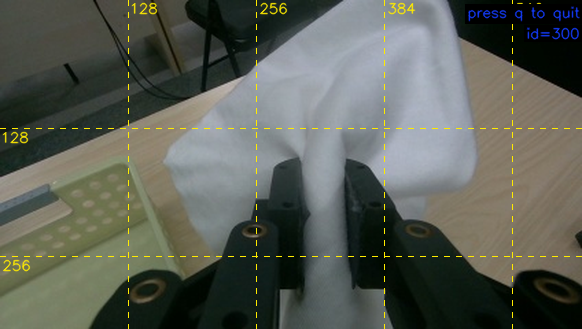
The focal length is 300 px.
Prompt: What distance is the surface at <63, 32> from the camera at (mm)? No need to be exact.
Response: 1218 mm

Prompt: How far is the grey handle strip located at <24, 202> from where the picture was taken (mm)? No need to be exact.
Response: 237 mm

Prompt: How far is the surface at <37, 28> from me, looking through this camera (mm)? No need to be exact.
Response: 1164 mm

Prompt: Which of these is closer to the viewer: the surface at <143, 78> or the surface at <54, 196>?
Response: the surface at <54, 196>

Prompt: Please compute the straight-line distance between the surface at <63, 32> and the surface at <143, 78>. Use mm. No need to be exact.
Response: 383 mm

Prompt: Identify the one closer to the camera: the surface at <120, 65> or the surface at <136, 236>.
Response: the surface at <136, 236>

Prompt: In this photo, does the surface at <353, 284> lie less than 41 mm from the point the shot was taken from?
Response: nope

